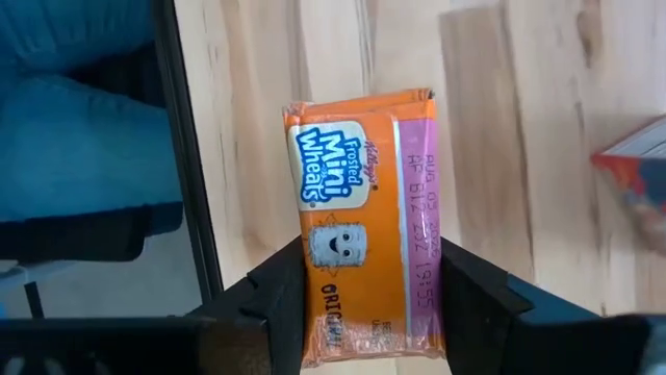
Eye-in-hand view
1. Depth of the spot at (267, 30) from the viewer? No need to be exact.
approximately 0.24 metres
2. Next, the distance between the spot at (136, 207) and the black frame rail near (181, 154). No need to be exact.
approximately 0.44 metres
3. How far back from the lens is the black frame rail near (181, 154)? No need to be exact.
approximately 0.26 metres
